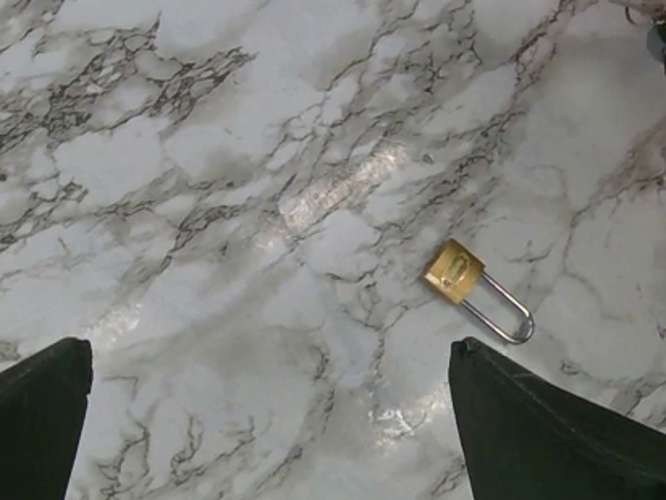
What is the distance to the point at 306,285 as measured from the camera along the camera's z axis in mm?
354

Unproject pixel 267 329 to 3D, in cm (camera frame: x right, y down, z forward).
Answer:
(-3.6, 4.4, 34.5)

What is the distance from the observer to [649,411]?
1.291 feet

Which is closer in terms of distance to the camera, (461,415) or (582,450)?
(582,450)

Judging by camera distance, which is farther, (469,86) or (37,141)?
(469,86)

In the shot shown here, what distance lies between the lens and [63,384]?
12.8 cm

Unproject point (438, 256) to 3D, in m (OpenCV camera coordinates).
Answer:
(0.060, 0.004, 0.364)

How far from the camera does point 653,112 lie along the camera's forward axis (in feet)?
1.399

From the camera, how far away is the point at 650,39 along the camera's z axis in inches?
13.11

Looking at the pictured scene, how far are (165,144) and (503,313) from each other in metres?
0.218

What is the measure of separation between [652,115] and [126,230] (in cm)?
34.0

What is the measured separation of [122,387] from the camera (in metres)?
0.322

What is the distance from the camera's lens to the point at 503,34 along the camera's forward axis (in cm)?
40.8

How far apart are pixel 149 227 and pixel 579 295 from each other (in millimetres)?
259

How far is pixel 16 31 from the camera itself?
1.104ft

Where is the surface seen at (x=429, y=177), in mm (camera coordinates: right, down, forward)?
(56, -43, 382)

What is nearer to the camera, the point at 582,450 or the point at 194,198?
the point at 582,450

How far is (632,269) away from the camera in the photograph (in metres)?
0.405

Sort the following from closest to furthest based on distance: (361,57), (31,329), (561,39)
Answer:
1. (31,329)
2. (361,57)
3. (561,39)

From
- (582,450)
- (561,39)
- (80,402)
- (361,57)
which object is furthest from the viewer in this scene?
(561,39)

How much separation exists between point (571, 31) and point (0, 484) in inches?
16.61

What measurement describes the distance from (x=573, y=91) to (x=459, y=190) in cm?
10.5

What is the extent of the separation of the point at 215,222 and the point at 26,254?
3.95 inches
